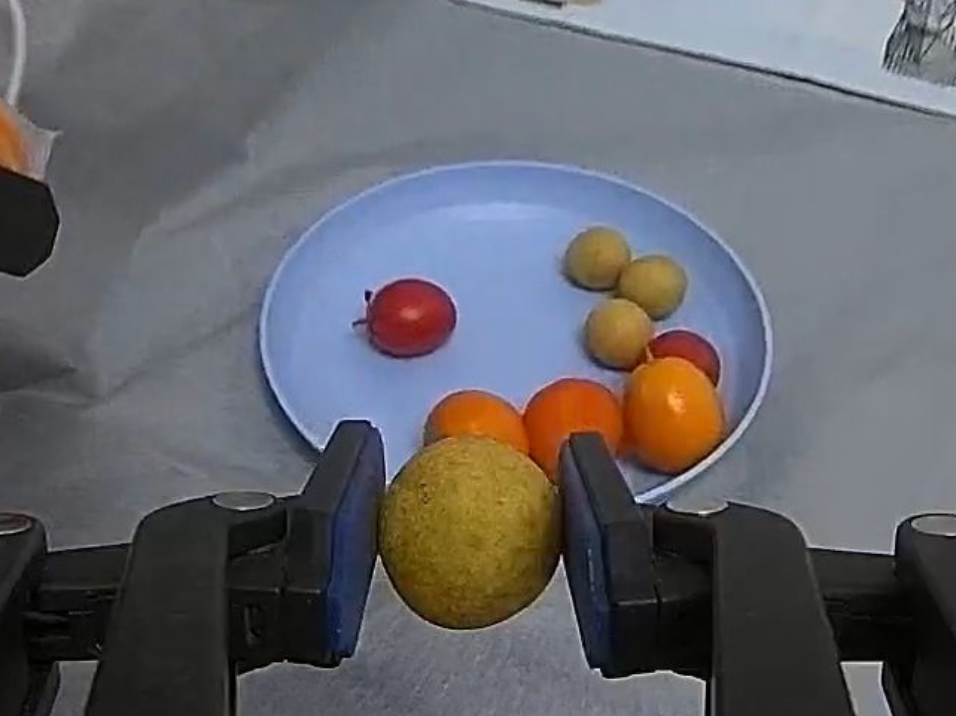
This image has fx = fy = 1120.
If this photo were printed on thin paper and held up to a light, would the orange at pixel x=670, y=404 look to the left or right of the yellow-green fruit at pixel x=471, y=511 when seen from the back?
Left
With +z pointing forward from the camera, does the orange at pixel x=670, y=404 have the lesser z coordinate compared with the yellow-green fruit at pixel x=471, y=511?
No
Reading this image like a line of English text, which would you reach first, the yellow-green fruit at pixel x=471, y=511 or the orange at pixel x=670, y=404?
The yellow-green fruit
